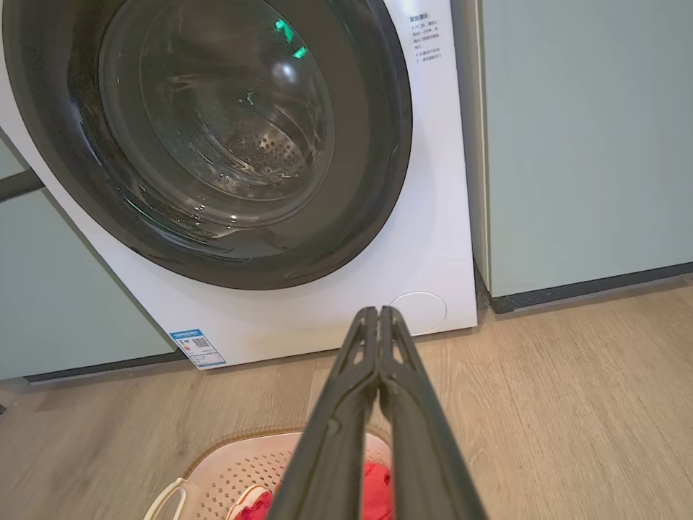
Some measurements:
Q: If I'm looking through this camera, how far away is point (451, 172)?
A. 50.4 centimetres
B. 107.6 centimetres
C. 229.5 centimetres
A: A
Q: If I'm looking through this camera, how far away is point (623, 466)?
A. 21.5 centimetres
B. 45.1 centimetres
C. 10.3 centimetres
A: B
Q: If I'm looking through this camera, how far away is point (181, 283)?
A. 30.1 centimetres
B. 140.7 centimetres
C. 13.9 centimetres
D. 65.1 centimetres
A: D
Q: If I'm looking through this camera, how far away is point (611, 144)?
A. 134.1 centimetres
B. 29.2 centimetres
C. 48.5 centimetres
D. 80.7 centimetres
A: C
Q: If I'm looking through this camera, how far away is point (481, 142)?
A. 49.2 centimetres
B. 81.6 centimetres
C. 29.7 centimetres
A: A
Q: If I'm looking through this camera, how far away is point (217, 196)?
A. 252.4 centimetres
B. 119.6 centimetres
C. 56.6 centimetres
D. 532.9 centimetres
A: C
